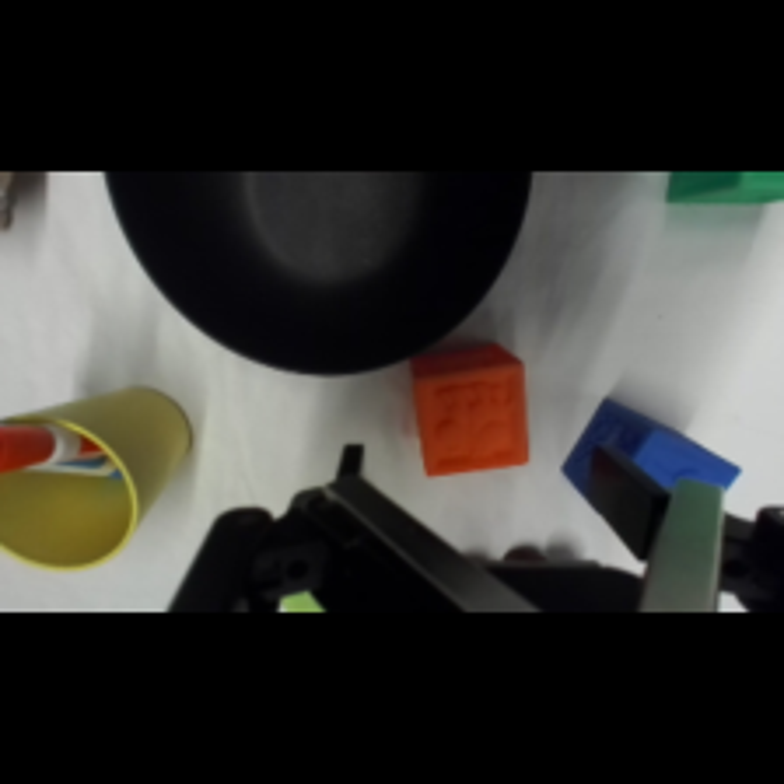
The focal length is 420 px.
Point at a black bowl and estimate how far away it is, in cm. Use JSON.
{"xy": [323, 274], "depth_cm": 24.4}
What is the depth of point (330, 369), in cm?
19.7
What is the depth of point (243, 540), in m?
0.094
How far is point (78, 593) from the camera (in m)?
0.307
